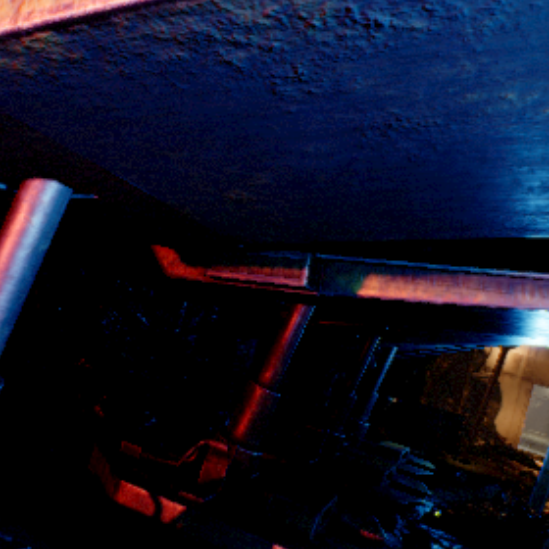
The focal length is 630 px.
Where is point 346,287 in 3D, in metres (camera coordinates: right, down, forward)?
(0.40, 0.07, 3.83)

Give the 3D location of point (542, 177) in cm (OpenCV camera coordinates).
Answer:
(66, -25, 171)

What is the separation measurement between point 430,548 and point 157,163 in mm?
5105

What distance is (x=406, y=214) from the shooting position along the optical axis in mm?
2107

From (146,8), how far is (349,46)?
35 centimetres

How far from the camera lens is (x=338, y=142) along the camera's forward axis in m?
1.51

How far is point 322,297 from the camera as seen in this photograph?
397 centimetres

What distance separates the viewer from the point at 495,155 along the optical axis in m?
1.57

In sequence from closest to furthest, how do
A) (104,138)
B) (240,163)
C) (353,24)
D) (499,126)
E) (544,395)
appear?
1. (353,24)
2. (499,126)
3. (104,138)
4. (240,163)
5. (544,395)

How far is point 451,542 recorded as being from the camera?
20.2 ft

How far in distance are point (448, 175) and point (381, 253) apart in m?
2.05

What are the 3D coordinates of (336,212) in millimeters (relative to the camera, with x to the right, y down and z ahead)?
(188, -204, 2118)

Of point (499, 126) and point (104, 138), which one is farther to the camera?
point (104, 138)

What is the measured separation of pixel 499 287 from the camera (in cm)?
356

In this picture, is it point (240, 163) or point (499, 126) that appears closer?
point (499, 126)

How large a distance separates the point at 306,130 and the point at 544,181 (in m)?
0.69

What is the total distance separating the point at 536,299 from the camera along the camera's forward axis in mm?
3492

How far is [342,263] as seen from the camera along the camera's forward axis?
386cm

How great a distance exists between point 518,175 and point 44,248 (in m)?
1.42

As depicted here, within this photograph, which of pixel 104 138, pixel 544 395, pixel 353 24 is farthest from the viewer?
pixel 544 395

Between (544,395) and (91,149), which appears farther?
(544,395)

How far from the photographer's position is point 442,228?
2.26 m

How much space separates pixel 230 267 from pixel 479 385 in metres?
18.3
